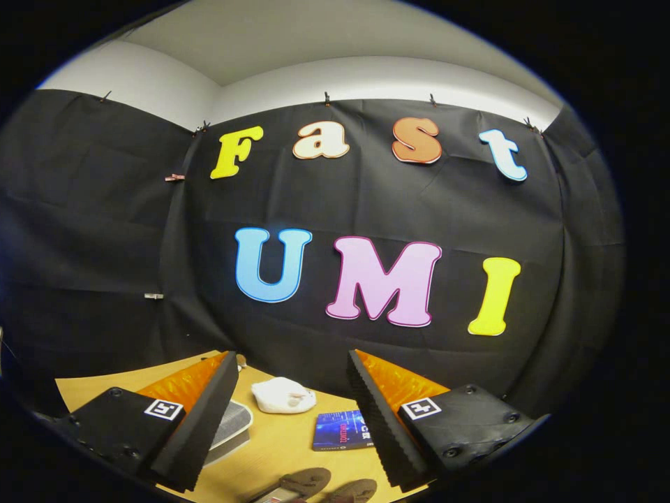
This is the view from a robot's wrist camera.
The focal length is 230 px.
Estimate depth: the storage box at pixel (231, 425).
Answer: Approximately 11.3 in.
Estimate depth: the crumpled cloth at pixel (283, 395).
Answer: Approximately 19.1 in.
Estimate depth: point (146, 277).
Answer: Approximately 33.7 in.
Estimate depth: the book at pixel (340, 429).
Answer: Approximately 15.7 in.
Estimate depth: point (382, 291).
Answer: Approximately 29.1 in.
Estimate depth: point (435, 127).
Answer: Approximately 30.3 in.
